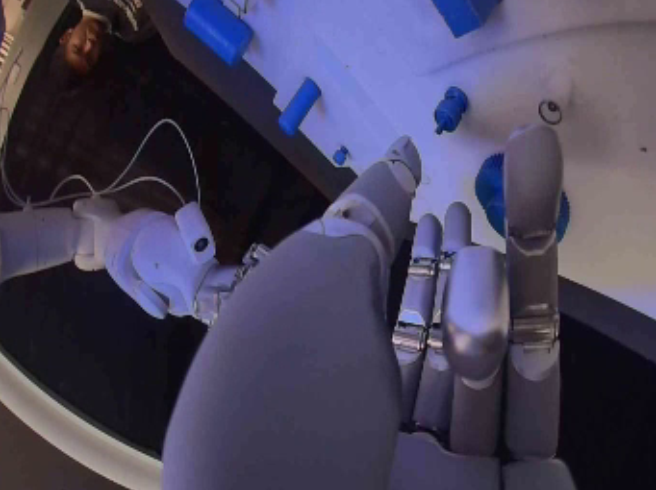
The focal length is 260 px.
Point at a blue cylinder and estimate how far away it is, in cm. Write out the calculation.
Position in the image: (308, 93)
Edge pixels: (283, 129), (314, 83)
Size in the image = √((314 - 283)² + (129 - 83)²) = 55 px
Actual size ≈ 3.8 cm
Depth = focal length · actual size / size in the image = 260 · 3.8 / 55 = 18.0 cm
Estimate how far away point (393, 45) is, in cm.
11.4
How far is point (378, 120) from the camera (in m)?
0.192
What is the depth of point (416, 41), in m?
0.102
